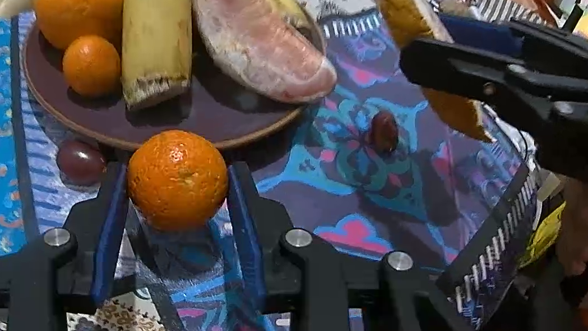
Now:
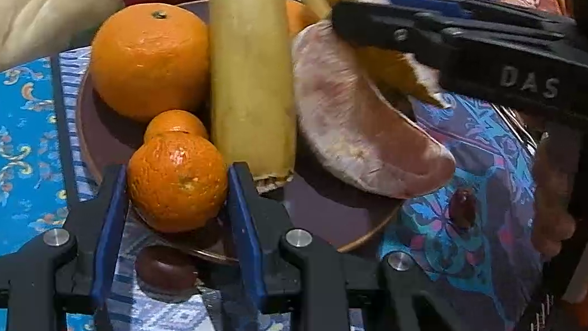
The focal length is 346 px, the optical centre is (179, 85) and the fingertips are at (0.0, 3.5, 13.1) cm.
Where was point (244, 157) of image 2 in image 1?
[140, 62]
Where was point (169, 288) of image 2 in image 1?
[81, 175]
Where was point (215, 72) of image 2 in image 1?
[124, 2]
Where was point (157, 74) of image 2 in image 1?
[79, 7]
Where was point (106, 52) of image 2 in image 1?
out of view
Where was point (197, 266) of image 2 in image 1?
[105, 155]
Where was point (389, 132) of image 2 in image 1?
[276, 38]
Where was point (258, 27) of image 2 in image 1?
out of view
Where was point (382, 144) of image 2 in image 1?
[268, 46]
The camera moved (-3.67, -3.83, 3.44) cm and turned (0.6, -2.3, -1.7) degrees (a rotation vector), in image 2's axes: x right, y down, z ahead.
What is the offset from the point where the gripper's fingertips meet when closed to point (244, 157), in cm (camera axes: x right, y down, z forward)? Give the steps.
In image 1: (140, 62)
Lens distortion: small
With the camera's turn undone = (140, 62) rotated by (-0.6, 2.3, 1.7) degrees = (155, 65)
Parallax in y = 65 - 157 = -92 px
Pixels from centre = 65 - 85 = -20 px
Depth = (focal length × move down - pixels from centre × move ahead) / parallax = (346 × (-3.83) - (-20) × 3.44) / (-92) = (-1325.18 - (-68.8)) / (-92) = -1256.38 / (-92) = 13.7 cm
Right of the camera ≈ 2.7 cm
Down from the camera ≈ 3.0 cm
From the fingertips = (right, down, depth) - fingertips = (2.7, 3.0, 13.7) - (0.0, 3.5, 13.1) = (2.7, -0.5, 0.6) cm
If I closed now, would that point be between the fingertips? maybe
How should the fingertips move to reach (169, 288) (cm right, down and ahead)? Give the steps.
In image 1: (81, 175)
Lens distortion: too large to triangulate
Depth by eye ≈ 11.9 cm
Right of the camera ≈ -0.4 cm
Down from the camera ≈ 8.0 cm
From the fingertips = (right, down, depth) - fingertips = (-0.4, 8.0, 11.9) - (0.0, 3.5, 13.1) = (-0.4, 4.5, -1.2) cm
If I closed now, would that point be between the fingertips? no
